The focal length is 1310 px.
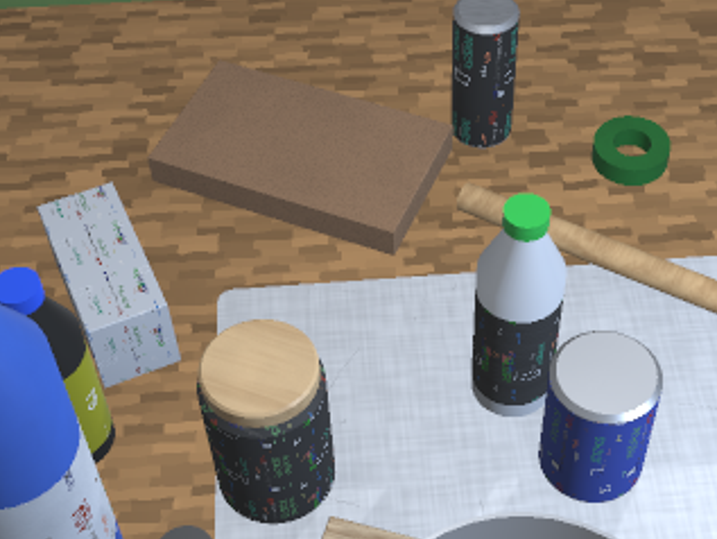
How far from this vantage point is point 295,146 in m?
1.11

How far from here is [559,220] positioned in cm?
104.9

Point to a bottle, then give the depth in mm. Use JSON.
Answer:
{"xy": [516, 311], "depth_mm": 865}

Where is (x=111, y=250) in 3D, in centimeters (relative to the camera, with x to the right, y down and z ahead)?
(-18.4, -1.4, 98.9)

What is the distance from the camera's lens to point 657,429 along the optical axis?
950 millimetres

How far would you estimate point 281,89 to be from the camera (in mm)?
1154

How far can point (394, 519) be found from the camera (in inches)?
35.91

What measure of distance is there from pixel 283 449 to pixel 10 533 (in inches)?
6.85

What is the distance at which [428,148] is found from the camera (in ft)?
3.61

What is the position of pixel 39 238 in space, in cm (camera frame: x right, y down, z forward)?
(-26.3, -2.5, 109.3)

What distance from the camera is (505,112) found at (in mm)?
1112

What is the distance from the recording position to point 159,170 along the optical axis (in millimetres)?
1114
